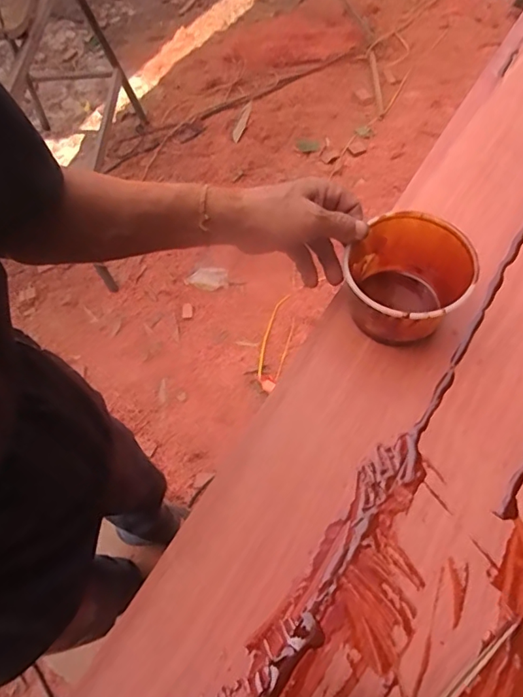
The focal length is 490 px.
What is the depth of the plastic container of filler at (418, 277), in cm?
47.0
